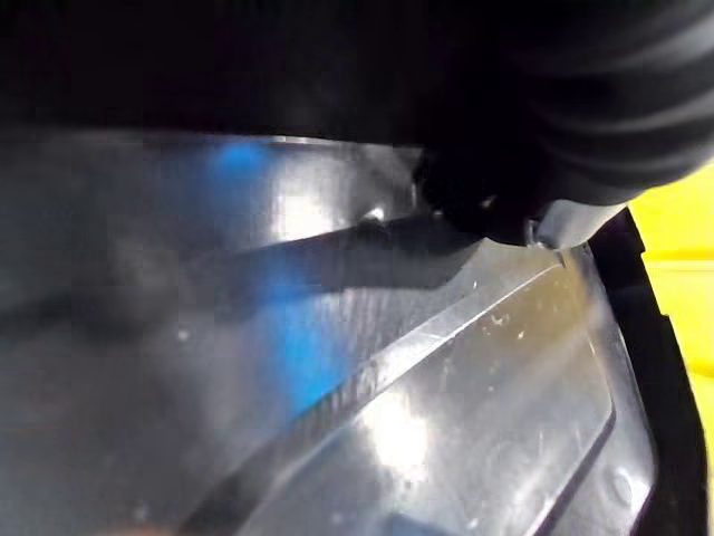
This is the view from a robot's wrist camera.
<question>Tell me how far it is between the spot at pixel x=408, y=230 and the spot at pixel x=365, y=486.
a) 51 mm
b) 34 mm
c) 117 mm
d) 77 mm</question>
<answer>d</answer>
<question>Which one is closer up, the spot at pixel x=365, y=486 or the spot at pixel x=131, y=363?
a) the spot at pixel x=365, y=486
b) the spot at pixel x=131, y=363</question>
<answer>b</answer>
<question>Can you tell me whether the spot at pixel x=408, y=230 or the spot at pixel x=341, y=420 is closer to the camera?
a) the spot at pixel x=408, y=230
b) the spot at pixel x=341, y=420</question>
<answer>b</answer>
<question>What's the camera's distance to the spot at pixel x=194, y=487?
a) 17 mm
b) 72 mm
c) 35 mm
d) 8 mm</question>
<answer>b</answer>
<question>From the camera, how far is the spot at pixel x=257, y=496?
a) 76 mm
b) 585 mm
c) 297 mm
d) 151 mm</question>
<answer>a</answer>
<question>Calculate the distance from the spot at pixel x=315, y=92 to the spot at pixel x=194, y=487.
a) 171 mm
b) 90 mm</question>
<answer>b</answer>
<question>Compute the depth of the spot at pixel x=315, y=92 in camera coordinates.
a) 37 mm
b) 81 mm</question>
<answer>b</answer>
